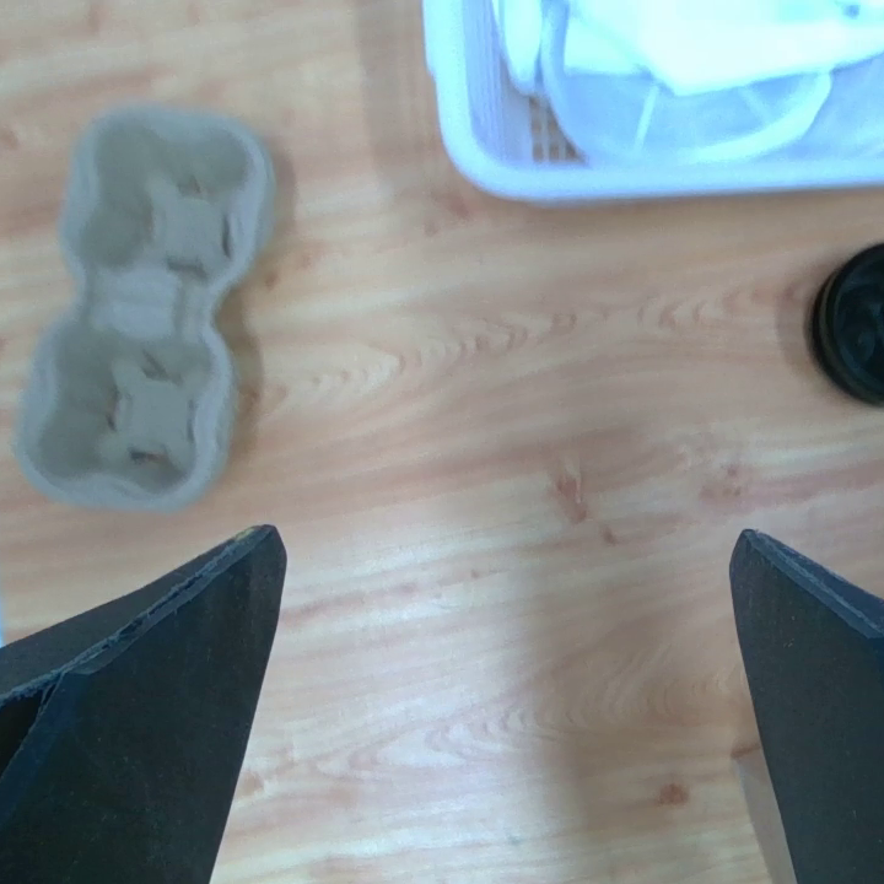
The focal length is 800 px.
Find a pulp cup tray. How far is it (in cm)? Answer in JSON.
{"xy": [147, 303], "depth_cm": 40.8}
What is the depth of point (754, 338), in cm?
45.8
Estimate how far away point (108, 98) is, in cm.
47.4
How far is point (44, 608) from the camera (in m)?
0.44
